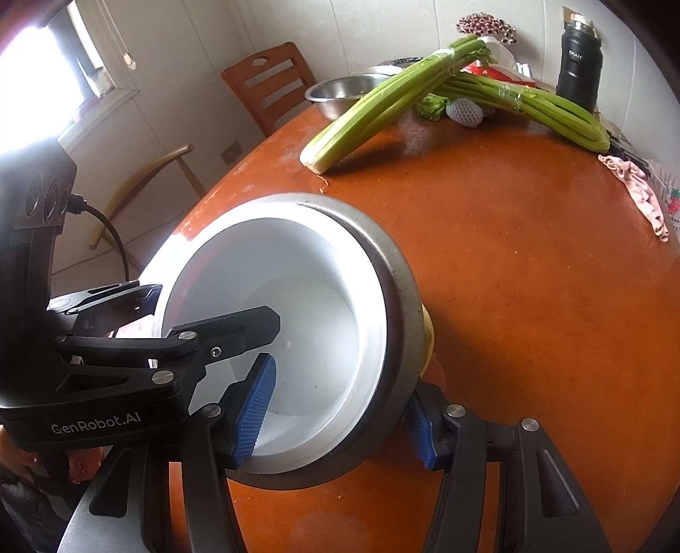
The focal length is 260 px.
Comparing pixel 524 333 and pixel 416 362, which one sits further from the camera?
pixel 524 333

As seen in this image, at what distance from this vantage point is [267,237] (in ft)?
0.379

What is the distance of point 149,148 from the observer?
2.274ft

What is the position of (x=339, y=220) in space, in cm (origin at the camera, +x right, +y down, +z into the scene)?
(0.2, -2.9, 10.5)

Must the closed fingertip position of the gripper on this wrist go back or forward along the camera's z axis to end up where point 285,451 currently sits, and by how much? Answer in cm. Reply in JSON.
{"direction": "back", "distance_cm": 5.3}

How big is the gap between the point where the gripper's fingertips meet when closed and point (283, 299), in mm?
44

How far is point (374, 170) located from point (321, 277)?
9.16 inches

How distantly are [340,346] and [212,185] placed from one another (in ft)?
3.877

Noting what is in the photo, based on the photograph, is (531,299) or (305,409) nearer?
(305,409)

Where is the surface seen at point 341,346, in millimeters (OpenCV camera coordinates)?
(3, 26, 123)

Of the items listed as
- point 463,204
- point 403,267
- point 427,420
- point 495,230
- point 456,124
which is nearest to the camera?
point 427,420

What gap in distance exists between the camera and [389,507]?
5.20 inches

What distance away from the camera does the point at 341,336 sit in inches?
4.91

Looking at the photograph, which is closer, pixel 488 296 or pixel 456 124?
pixel 488 296

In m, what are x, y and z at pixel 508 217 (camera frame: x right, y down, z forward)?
(0.185, -0.079, 0.227)

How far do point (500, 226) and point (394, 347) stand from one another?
222mm

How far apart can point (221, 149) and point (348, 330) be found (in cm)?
121.2

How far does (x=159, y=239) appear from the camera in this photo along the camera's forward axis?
857 mm

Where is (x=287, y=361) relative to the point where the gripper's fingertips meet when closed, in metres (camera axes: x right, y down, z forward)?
(-0.026, 0.000, 0.001)

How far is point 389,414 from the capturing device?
0.081 meters

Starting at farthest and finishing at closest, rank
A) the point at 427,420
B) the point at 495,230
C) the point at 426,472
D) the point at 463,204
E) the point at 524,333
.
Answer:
the point at 463,204
the point at 495,230
the point at 524,333
the point at 426,472
the point at 427,420

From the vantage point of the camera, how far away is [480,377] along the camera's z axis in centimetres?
16.4

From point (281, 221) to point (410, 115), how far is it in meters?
0.415

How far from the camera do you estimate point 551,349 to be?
6.17 inches

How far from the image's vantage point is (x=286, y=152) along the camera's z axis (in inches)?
14.85

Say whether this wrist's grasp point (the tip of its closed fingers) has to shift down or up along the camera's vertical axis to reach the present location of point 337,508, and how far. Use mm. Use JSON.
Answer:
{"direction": "down", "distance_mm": 116}

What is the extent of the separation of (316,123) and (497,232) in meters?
0.378
